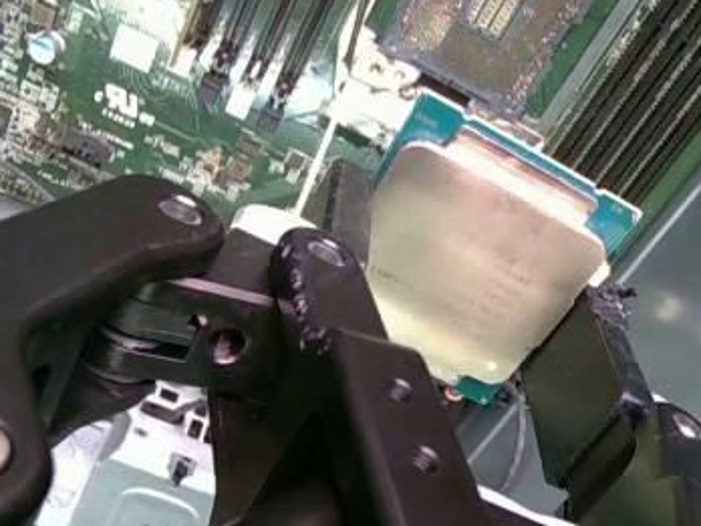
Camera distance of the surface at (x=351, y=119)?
about 27.2 centimeters
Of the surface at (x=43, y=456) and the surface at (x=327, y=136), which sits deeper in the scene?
the surface at (x=327, y=136)
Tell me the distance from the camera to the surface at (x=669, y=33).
about 24.8 centimeters
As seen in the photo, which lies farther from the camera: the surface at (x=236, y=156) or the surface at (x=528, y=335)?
the surface at (x=236, y=156)
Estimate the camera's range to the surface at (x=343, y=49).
about 25.9 centimeters
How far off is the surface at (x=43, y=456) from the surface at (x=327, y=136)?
about 22.0 centimeters
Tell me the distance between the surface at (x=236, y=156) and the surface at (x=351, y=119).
about 4.3 centimeters
